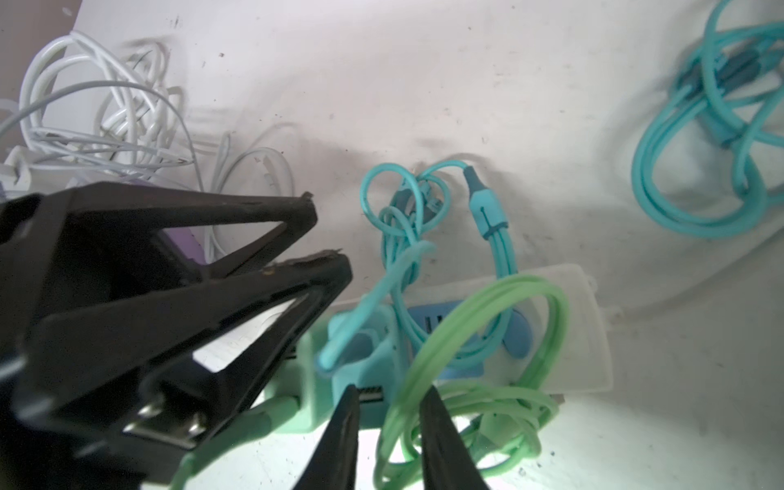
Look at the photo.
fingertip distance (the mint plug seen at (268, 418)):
1.8 in
